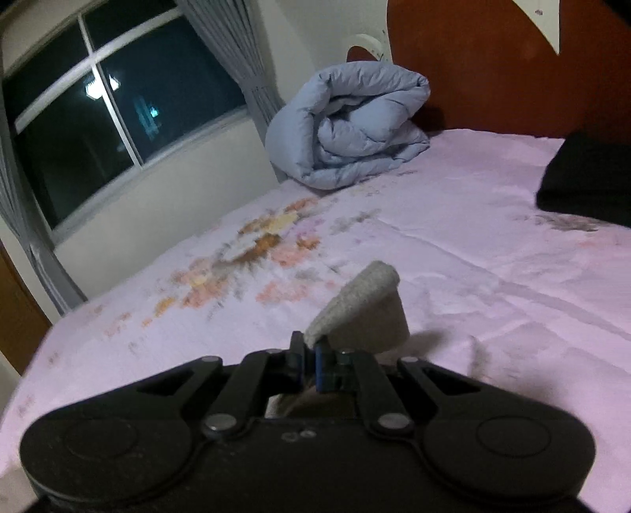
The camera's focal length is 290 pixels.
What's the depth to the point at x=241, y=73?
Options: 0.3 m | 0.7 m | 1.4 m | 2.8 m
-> 1.4 m
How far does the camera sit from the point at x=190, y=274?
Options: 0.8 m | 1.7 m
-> 0.8 m
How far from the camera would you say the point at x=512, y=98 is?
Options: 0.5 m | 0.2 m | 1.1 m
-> 0.5 m
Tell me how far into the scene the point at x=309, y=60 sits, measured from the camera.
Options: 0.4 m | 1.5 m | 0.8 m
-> 1.5 m
